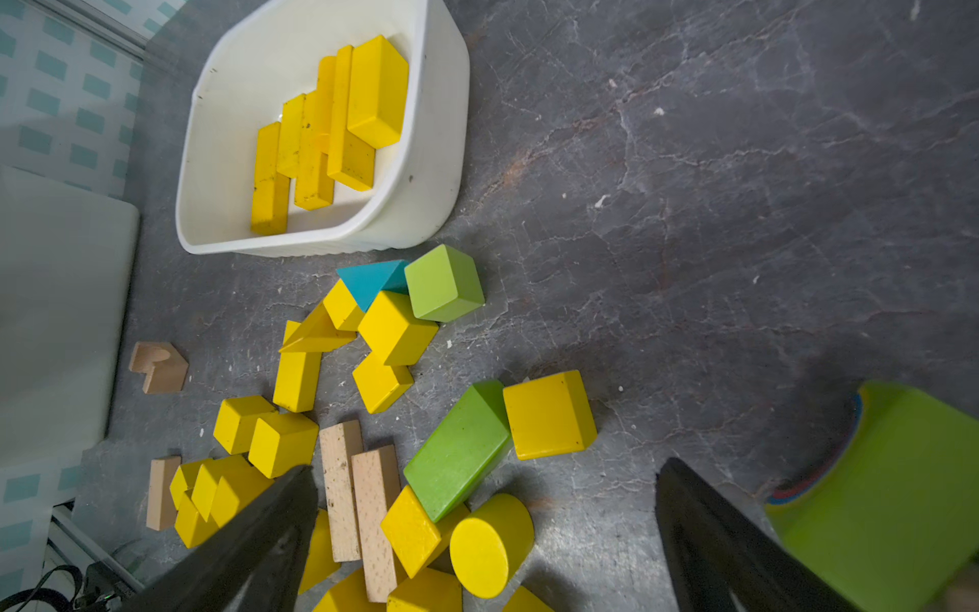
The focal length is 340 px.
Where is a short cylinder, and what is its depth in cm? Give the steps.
Position in the image: (490, 546)
Edge pixels: (460, 521), (521, 565)
Size in the image = √((521 − 460)² + (565 − 521)²) = 75 px
Physical size ≈ 3.2 cm
Depth = focal length × physical size / size in the image = 340 × 3.2 / 75 = 14.5 cm
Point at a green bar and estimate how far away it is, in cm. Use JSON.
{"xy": [458, 449], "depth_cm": 16.4}
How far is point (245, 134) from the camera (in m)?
0.31
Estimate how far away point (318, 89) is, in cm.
25.8
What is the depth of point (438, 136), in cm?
18.0
